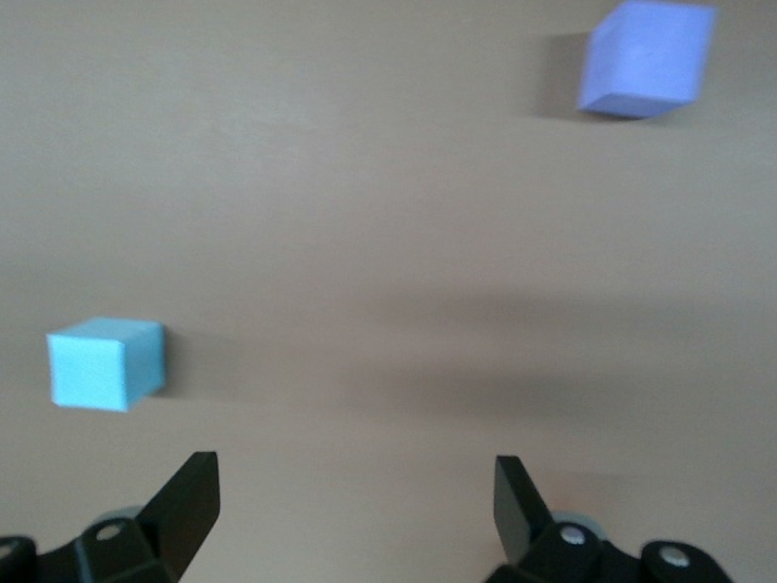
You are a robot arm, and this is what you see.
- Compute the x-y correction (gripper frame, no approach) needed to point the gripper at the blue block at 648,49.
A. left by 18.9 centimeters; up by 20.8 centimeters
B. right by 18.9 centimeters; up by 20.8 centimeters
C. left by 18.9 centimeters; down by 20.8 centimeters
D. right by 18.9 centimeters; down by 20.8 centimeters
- B. right by 18.9 centimeters; up by 20.8 centimeters
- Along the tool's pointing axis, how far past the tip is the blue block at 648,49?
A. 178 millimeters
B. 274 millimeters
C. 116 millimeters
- A. 178 millimeters
